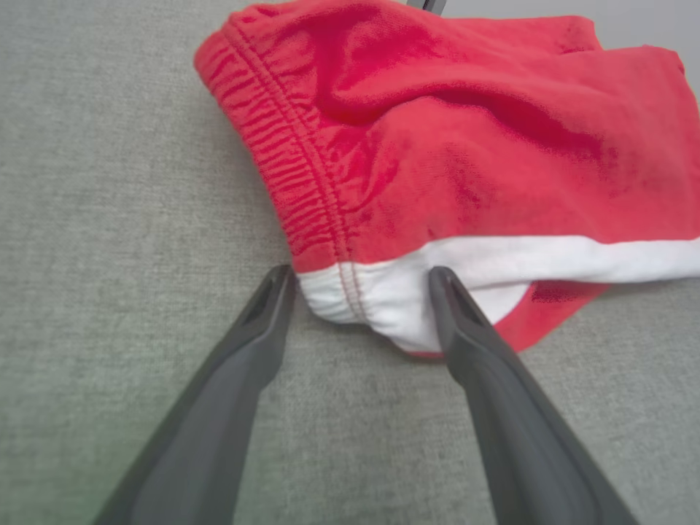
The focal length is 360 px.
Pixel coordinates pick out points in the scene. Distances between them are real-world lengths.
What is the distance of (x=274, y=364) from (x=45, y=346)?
0.191ft

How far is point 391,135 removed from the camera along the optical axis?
0.340 feet

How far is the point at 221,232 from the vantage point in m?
0.118

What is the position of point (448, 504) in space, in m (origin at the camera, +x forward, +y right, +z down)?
(0.097, 0.027, 0.067)

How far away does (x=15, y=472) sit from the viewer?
7.8 centimetres

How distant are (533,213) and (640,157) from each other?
70 mm

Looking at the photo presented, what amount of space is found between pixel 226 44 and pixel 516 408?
0.121 metres

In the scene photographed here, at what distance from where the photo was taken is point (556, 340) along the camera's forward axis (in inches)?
5.14

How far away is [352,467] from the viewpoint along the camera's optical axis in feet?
0.314

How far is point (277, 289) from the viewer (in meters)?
0.092

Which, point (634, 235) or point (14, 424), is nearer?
point (14, 424)

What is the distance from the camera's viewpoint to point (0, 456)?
0.078m

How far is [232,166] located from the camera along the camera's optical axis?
13.3cm

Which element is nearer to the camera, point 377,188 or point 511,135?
point 377,188

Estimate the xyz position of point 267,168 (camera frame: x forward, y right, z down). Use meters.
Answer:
(0.104, -0.024, -0.027)

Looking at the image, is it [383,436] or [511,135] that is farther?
[511,135]

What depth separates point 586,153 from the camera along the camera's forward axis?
12.9 cm

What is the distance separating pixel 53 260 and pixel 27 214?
0.019 metres

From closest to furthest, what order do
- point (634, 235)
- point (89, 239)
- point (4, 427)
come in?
point (4, 427), point (89, 239), point (634, 235)

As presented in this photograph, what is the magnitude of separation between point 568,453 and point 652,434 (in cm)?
10.7

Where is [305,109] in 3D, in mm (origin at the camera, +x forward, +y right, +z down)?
(108, -13, -47)

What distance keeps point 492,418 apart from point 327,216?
0.208 ft

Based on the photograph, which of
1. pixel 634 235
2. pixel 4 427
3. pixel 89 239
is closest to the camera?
pixel 4 427
